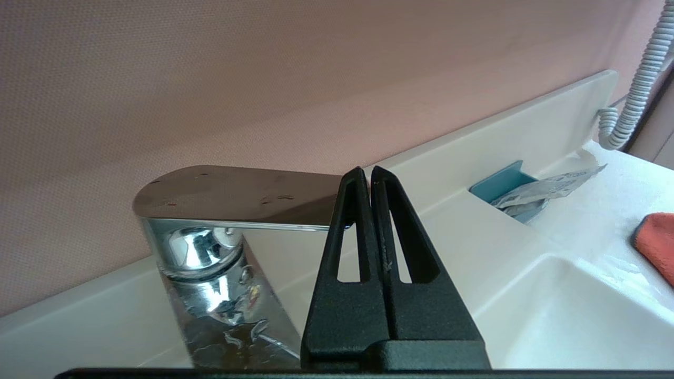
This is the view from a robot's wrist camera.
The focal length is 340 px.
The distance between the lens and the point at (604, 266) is 39.5cm.
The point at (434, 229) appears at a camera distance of 39.6cm.
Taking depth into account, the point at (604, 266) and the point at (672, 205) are 18.5cm apart.
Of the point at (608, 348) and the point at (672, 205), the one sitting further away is the point at (672, 205).
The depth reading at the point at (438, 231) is 39.2cm.
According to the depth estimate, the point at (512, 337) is 33.9cm from the camera.
